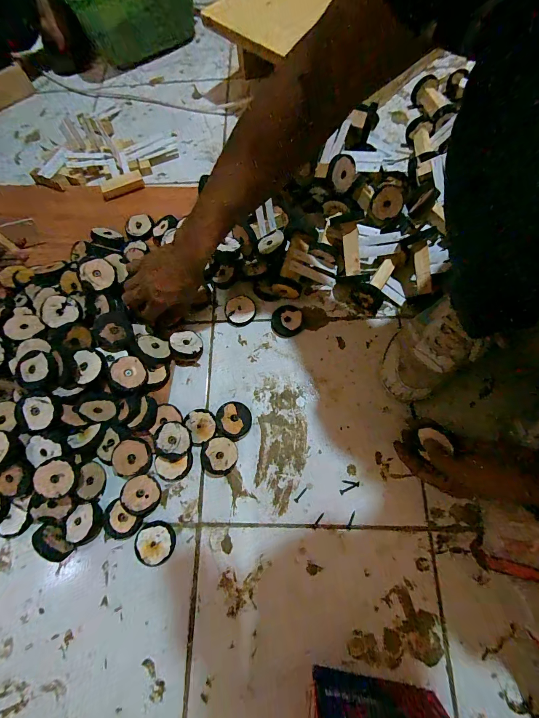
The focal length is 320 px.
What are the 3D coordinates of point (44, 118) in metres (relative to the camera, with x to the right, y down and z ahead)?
(-0.503, -0.536, 0.706)

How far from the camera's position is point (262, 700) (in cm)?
34.8

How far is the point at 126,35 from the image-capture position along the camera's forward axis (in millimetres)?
702

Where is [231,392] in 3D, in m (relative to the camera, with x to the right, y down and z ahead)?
(-0.057, 0.050, 0.482)

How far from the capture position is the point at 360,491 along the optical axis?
42.9 centimetres

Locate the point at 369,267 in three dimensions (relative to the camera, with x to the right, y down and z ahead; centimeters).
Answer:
(17.2, -15.9, 54.5)

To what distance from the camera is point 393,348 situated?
44.9 centimetres

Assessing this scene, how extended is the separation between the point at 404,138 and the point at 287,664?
0.858 m

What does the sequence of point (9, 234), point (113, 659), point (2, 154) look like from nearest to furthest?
point (113, 659)
point (9, 234)
point (2, 154)

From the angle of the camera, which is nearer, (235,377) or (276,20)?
(235,377)

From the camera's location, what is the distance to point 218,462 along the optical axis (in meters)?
0.433

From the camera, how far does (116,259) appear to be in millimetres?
482

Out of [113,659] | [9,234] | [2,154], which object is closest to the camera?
[113,659]

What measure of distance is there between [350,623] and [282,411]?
268 millimetres

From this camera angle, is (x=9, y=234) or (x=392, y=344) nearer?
(x=392, y=344)

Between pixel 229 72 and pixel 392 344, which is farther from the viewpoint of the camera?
pixel 229 72

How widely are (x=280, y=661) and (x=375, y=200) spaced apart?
0.634 m

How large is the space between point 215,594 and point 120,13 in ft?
3.532

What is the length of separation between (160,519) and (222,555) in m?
0.095

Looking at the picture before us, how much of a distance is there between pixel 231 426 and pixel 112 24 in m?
0.882

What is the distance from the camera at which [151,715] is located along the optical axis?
362 mm

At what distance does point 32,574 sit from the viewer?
414 mm

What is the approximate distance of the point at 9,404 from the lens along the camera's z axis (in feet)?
1.370
